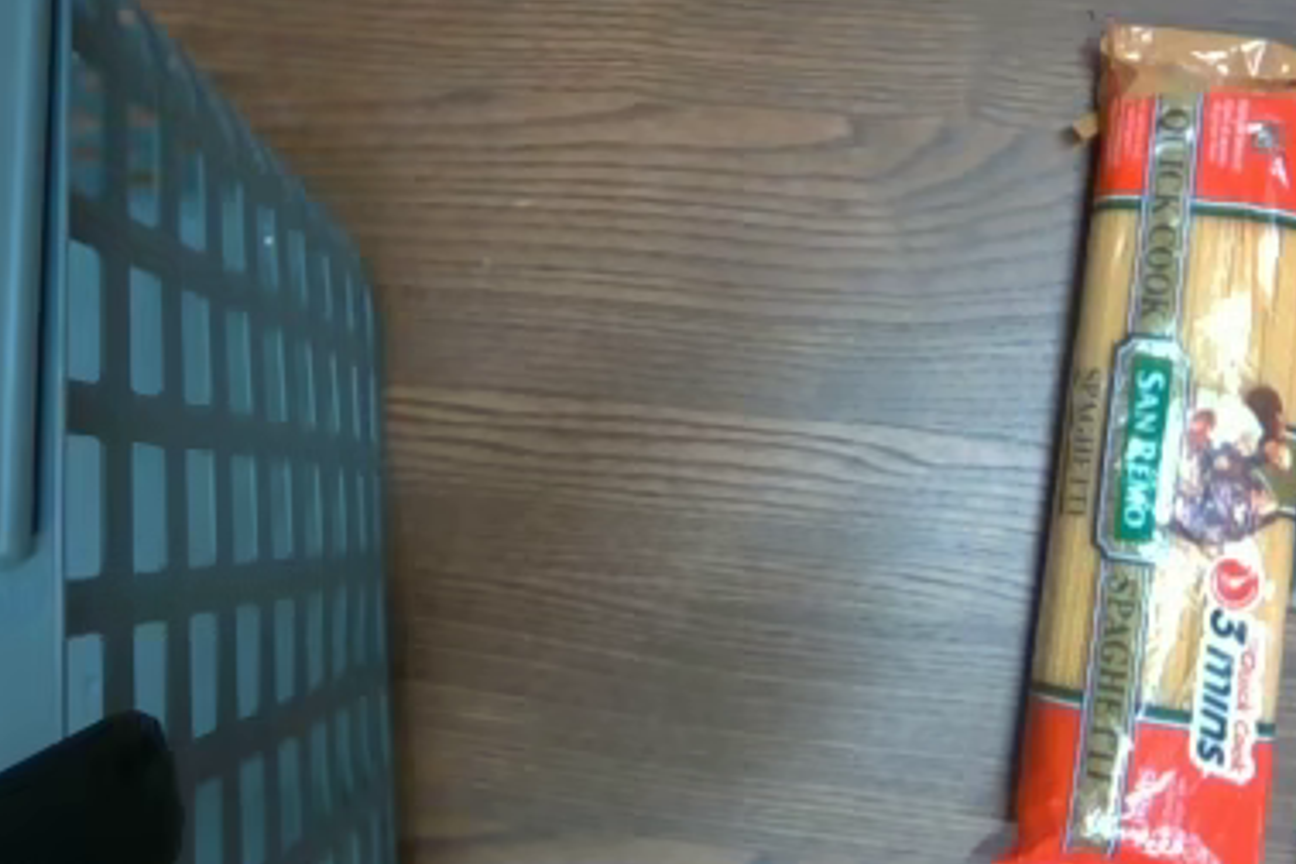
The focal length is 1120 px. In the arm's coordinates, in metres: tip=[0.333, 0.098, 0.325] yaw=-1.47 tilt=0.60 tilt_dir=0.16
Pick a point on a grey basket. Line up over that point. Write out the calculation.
Grey basket: at (15, 317)
Spot straight below the gripper: (776, 596)
Error right in the image ≈ -0.111 m
Error up in the image ≈ 0.051 m
Image right, in the arm's axes = (cos(yaw), sin(yaw)) = (cos(-1.47), sin(-1.47)) = (0.101, -0.995)
Image up, in the arm's axes = (-sin(yaw), cos(yaw)) = (0.995, 0.101)
Move = error right × image right + error up × image up = -0.111 × (0.101, -0.995) + 0.051 × (0.995, 0.101) = (0.040, 0.116) m
Goal = tip + move = (0.333, 0.098) + (0.040, 0.116) = (0.373, 0.214) m
Length of the move = √(0.040² + 0.116²) = 0.123 m
Already lined up (within 0.02 m)? 0.123 ≥ 0.02, so no
